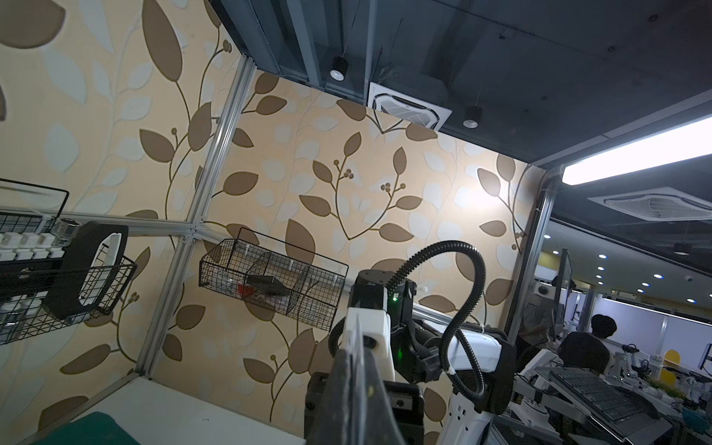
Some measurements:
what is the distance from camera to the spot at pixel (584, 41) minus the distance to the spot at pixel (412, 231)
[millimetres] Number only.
1544
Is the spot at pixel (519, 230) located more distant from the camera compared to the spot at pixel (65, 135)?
yes
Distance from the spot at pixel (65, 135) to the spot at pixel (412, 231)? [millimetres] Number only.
787
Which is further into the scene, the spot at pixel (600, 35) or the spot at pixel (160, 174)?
spot at pixel (600, 35)
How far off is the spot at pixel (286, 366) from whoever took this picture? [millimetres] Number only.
784
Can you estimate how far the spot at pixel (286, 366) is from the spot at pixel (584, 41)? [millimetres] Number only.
3500
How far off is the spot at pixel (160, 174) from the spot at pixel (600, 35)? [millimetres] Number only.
3500
